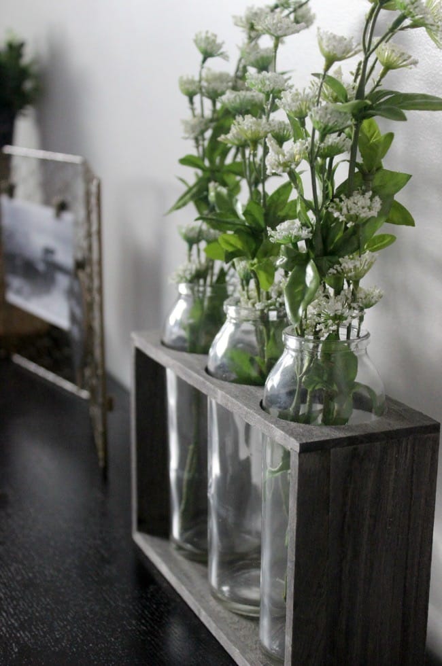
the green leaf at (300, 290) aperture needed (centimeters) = 1.6
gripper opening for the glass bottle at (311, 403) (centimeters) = 6.1
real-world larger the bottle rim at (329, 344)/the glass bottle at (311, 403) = glass bottle
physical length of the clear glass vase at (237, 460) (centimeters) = 18.0
